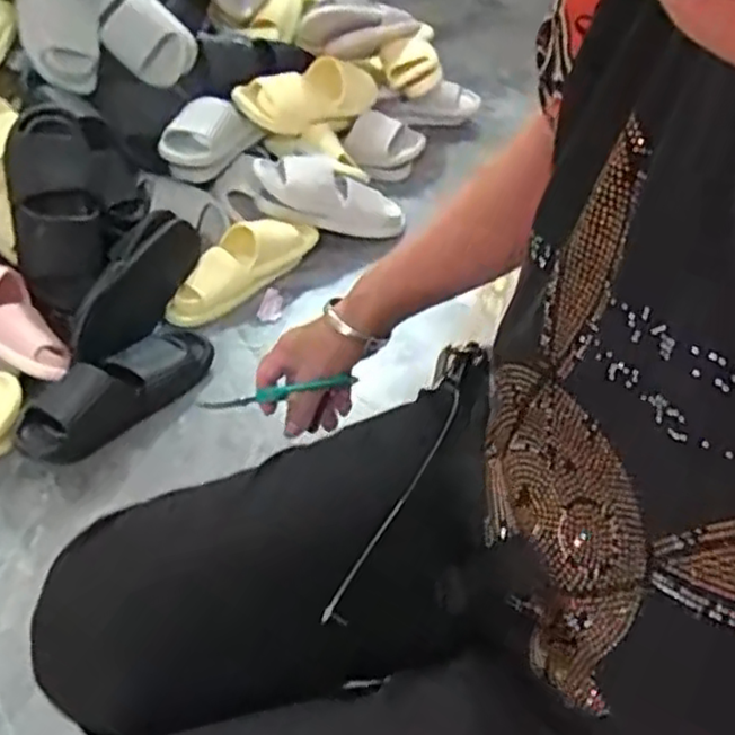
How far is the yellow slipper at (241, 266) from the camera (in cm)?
127.6
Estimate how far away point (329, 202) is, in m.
1.321
